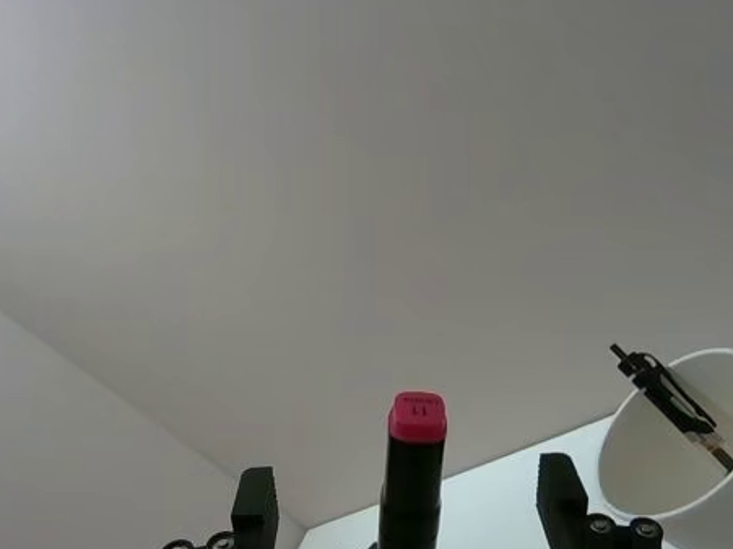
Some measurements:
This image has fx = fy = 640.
Along the viewing direction, how far away is the point at (194, 288)? -> Roughly 0.645 metres.
is the point at (438, 21) more distant from the lens than the point at (23, 333)
(Y/N) -> N.
Now find how far the point at (65, 260) is from the point at (218, 88). -> Roughly 0.367 metres.
How far does the point at (218, 88) lie from the point of view of this shot? -> Roughly 0.458 metres.
